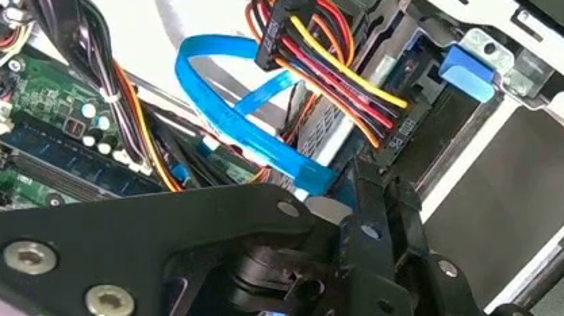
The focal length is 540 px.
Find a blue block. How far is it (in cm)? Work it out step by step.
Pixel: (460, 69)
Endpoints: (445, 59), (495, 91)
Apparent size = √((495 − 445)² + (91 − 59)²) = 59 px
Physical size ≈ 1.8 cm
Distance from the camera = focal length × physical size / apparent size = 540 × 1.8 / 59 = 16.5 cm
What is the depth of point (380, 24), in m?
0.216
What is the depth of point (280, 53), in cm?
16.8
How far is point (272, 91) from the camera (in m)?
0.251
